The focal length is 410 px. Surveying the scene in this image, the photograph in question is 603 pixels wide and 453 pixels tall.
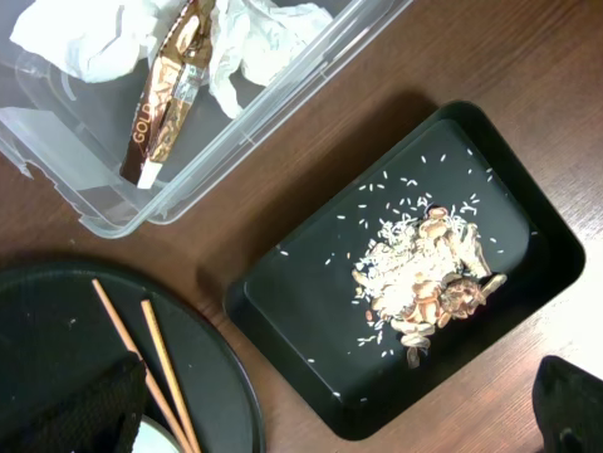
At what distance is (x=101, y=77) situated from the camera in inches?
13.79

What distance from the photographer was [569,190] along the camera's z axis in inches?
13.91

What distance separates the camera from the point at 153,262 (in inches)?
15.67

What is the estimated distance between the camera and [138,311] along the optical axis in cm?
40.2

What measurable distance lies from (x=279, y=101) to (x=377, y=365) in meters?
0.261

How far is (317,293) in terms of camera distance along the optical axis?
38.6cm

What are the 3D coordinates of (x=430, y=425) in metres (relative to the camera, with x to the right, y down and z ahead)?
(0.129, 0.200, 0.398)

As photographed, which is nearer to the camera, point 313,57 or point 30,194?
point 313,57

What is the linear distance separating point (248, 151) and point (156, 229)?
114 mm

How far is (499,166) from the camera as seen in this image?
344mm

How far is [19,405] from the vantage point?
42.9 centimetres

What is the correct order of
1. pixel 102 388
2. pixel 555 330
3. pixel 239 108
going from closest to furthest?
pixel 102 388, pixel 239 108, pixel 555 330

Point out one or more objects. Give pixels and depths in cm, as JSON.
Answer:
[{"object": "bins", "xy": [341, 427], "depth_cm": 37.5}]

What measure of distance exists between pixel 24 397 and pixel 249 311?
0.244m

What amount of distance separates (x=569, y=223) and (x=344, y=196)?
211mm

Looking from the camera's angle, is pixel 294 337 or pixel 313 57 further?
pixel 294 337

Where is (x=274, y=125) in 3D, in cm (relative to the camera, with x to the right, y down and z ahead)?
(-2.3, -9.0, 36.8)

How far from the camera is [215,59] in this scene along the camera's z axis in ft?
1.050
